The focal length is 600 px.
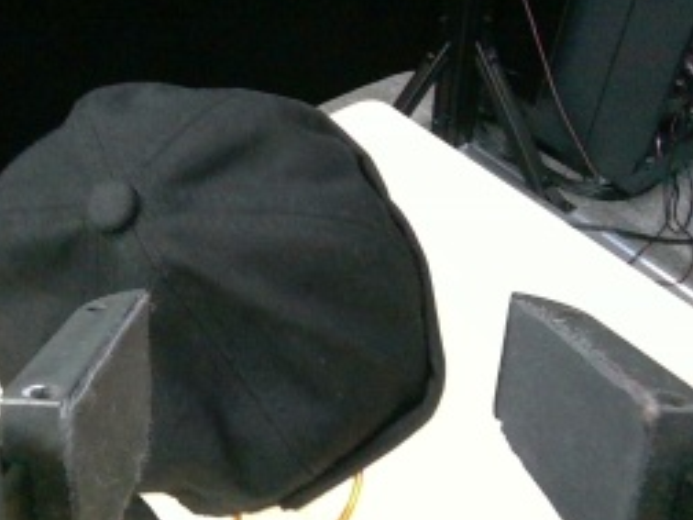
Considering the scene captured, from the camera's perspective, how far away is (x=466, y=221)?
525 mm

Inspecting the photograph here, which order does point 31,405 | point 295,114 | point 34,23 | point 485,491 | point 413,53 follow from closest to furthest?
1. point 31,405
2. point 295,114
3. point 485,491
4. point 34,23
5. point 413,53

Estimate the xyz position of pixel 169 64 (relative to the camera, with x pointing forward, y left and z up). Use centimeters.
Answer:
(115.0, 34.9, 38.3)

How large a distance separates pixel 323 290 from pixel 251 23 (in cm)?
114.8

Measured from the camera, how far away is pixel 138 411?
0.089 meters

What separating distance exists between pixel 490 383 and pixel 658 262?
3.734 feet

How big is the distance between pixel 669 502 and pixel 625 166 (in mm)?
1493

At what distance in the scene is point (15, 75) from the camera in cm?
97.7

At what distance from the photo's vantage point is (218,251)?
7.00 inches

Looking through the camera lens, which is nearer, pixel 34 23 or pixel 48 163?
pixel 48 163

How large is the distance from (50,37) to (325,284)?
1.009 m

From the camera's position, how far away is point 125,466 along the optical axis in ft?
0.268

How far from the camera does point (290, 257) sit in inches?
7.34

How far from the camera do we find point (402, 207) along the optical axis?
1.774ft

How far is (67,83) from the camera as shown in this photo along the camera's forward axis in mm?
1042

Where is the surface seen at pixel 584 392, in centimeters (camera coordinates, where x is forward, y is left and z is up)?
(8.3, -3.1, -1.8)

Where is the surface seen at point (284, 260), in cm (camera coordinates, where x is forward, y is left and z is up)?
(18.6, 2.0, 0.0)

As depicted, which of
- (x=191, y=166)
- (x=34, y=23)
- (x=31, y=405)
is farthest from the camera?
(x=34, y=23)

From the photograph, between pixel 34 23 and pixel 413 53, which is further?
pixel 413 53

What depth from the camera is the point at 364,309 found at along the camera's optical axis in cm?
20.1

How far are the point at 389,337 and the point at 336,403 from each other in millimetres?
29

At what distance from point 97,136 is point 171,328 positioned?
0.068m

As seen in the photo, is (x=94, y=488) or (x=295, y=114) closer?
(x=94, y=488)
